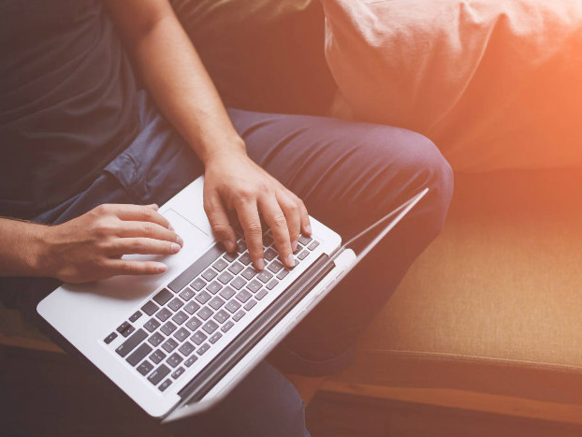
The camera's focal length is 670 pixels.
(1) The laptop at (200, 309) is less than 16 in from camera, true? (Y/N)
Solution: N
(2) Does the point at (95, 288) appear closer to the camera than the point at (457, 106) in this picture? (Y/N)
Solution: Y
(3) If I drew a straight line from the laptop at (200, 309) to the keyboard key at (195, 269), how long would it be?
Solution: approx. 2.1 in
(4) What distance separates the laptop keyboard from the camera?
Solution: approx. 32.6 in
